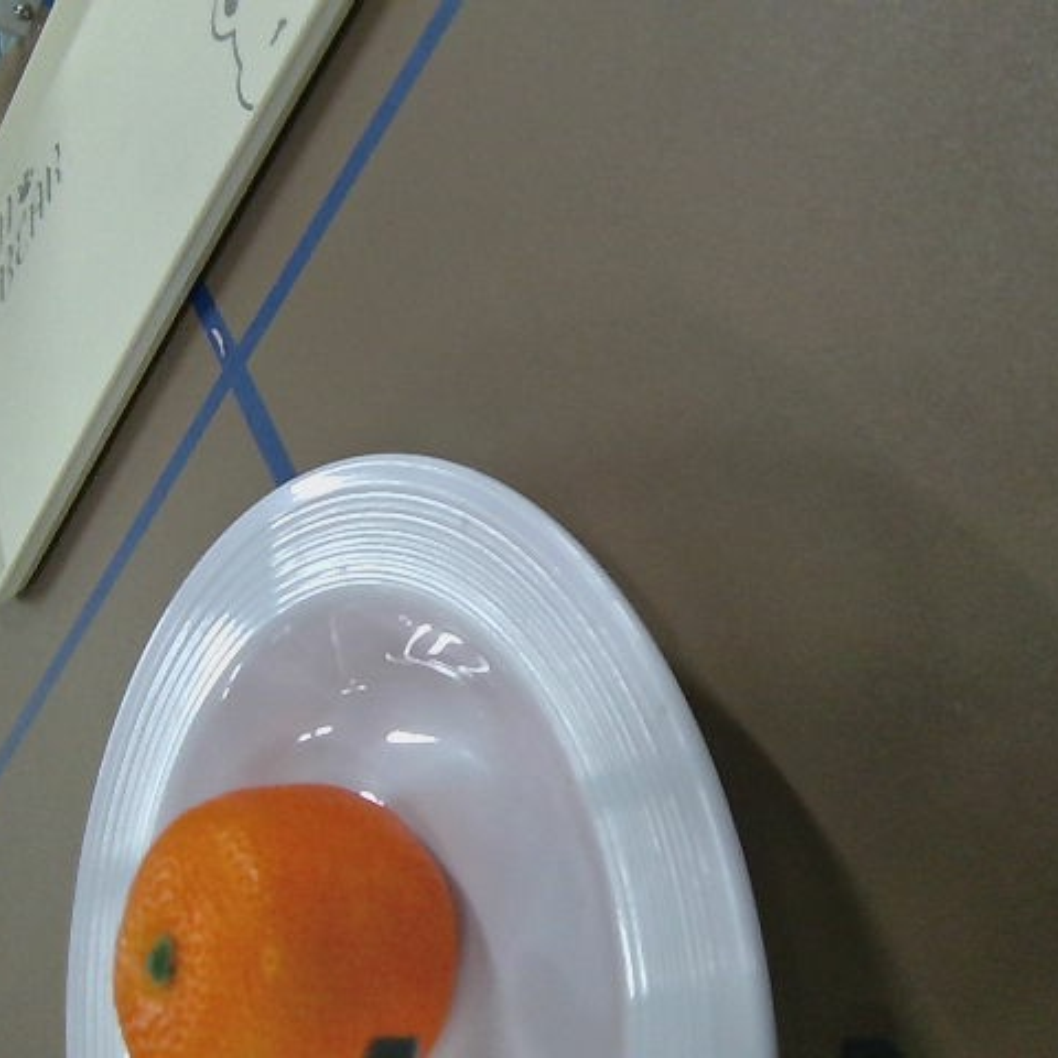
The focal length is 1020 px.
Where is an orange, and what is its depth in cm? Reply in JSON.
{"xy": [287, 926], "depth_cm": 19.1}
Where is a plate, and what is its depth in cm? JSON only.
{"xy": [395, 633], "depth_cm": 22.5}
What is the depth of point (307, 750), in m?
0.250
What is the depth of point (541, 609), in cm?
18.2
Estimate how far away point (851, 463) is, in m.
0.186
